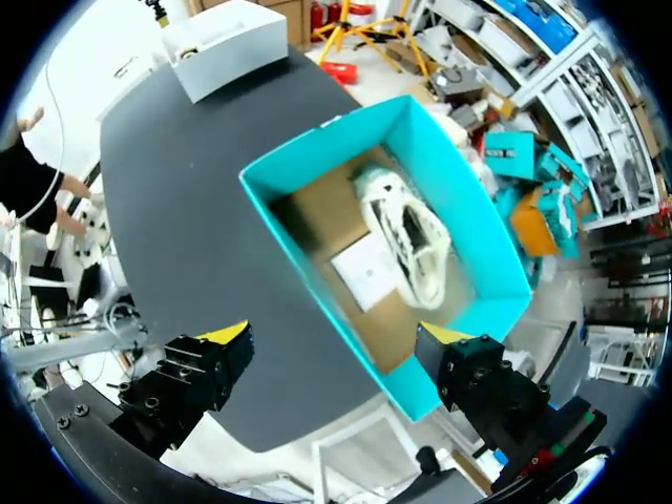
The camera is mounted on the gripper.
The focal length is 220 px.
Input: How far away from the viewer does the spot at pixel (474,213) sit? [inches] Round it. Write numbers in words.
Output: Twelve inches.
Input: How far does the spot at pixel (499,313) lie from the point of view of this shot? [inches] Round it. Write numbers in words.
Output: Twelve inches.
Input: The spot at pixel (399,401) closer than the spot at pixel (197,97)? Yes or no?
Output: Yes.
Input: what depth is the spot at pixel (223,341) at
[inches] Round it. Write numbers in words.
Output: Three inches.
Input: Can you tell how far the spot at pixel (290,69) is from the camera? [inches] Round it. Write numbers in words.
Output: Seventeen inches.
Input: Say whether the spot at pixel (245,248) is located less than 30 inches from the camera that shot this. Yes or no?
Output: Yes.
